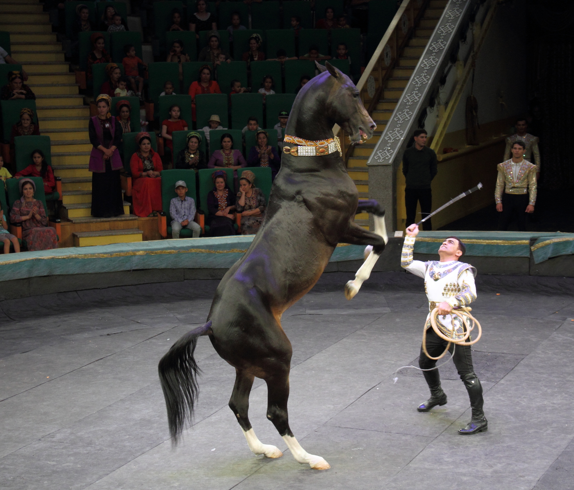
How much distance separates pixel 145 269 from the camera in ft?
31.0

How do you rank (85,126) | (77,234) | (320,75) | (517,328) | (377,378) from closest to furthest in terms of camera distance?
(320,75)
(377,378)
(517,328)
(77,234)
(85,126)

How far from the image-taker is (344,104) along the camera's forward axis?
178 inches

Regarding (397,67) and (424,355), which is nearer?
(424,355)

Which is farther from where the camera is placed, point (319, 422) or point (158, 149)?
point (158, 149)

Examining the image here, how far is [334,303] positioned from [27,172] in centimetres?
498

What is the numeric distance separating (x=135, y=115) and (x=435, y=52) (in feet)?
16.4

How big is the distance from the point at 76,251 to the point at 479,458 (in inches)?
225

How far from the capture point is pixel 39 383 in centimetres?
667

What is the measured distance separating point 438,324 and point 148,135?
7.12 meters

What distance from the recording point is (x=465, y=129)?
14.4m

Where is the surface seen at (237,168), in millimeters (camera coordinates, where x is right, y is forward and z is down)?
(-753, 11719, -1147)

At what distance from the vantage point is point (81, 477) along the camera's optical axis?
16.0 ft

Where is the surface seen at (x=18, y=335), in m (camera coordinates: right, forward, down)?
(-2.80, 8.09, 0.94)

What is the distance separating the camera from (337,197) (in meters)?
4.73

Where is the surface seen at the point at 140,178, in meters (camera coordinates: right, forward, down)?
(-2.17, 11.51, -0.99)

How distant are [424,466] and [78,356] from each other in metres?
3.80

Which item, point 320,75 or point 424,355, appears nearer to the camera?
point 320,75

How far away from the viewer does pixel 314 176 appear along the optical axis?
474 centimetres

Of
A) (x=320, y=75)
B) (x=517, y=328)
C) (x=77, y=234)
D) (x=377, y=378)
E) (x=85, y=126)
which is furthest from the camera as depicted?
(x=85, y=126)

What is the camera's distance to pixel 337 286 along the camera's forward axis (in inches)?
386

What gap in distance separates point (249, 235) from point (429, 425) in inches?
206

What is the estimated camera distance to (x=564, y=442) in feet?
17.1
